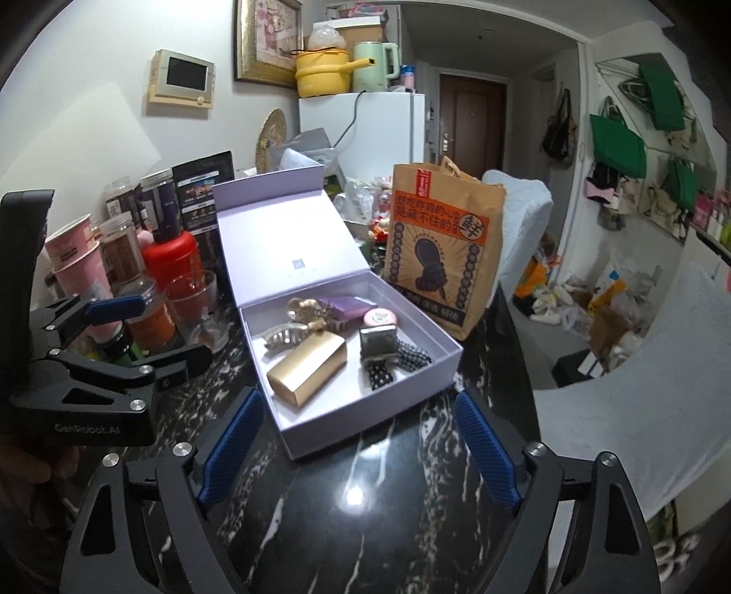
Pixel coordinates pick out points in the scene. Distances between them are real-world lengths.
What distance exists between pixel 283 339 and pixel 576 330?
1889 mm

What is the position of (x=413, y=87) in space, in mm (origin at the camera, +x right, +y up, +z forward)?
(230, 961, 910)

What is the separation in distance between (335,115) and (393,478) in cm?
115.5

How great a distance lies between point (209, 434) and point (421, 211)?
352 millimetres

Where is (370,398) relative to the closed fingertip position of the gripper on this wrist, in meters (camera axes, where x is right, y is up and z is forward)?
(0.009, -0.048, 0.136)

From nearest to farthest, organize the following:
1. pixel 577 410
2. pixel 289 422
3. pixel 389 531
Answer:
pixel 389 531 < pixel 289 422 < pixel 577 410

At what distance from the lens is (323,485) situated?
238mm

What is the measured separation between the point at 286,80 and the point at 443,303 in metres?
1.109

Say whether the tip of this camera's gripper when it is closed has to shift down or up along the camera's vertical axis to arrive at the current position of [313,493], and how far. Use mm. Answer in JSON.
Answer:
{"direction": "down", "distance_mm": 140}

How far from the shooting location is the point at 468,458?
0.837 feet

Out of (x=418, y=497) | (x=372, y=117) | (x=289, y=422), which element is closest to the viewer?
(x=418, y=497)

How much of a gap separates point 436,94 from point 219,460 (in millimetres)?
4066

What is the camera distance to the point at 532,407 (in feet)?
0.976

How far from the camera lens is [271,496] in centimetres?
22.4

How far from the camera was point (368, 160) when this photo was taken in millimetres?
1002

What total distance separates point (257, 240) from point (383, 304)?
0.236 metres

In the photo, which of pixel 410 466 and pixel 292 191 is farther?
pixel 292 191

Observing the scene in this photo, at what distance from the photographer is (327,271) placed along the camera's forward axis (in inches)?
17.45

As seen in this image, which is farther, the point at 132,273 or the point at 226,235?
the point at 226,235

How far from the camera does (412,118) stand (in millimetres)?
874

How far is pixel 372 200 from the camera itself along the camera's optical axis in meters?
0.591

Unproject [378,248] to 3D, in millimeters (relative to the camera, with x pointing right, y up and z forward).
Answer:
(44, 153, 668)

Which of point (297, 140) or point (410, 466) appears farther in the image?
point (297, 140)

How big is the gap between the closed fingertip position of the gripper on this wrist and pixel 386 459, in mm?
178

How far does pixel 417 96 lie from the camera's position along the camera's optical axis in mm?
814

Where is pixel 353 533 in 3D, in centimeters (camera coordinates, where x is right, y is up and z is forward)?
(-0.6, -20.0, 19.7)

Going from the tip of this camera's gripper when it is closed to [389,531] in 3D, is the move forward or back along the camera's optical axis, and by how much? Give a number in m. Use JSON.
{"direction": "forward", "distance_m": 0.069}
